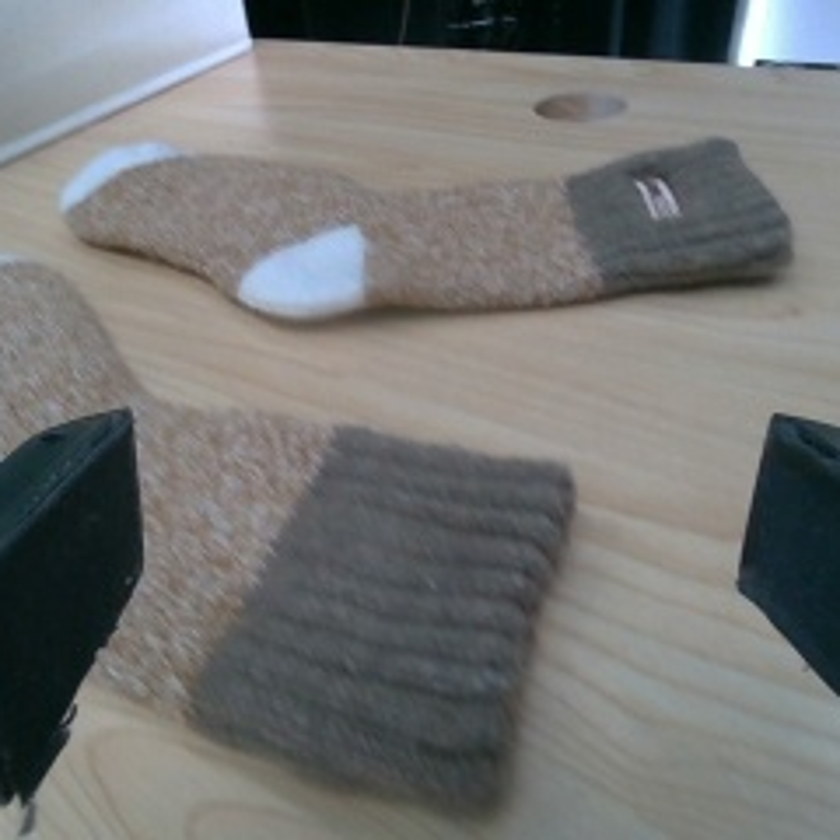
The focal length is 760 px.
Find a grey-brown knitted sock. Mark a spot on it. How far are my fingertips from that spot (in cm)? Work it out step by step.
Where the fingertips would meet: pixel (426, 463), depth ≈ 11.2 cm
Grey-brown knitted sock: pixel (313, 246), depth ≈ 29.5 cm
Forward = object depth - fingertip depth = 29.5 - 11.2 = 18.3 cm
Right of the fingertips ≈ -2.9 cm
Down from the fingertips ≈ -7.3 cm
Straight-line distance = √(forward² + right² + down²) = √(18.3² + (-2.9)² + (-7.3)²) = 19.9 cm
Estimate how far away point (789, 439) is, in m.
0.086
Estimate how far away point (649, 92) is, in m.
0.420
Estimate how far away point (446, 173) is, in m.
0.367
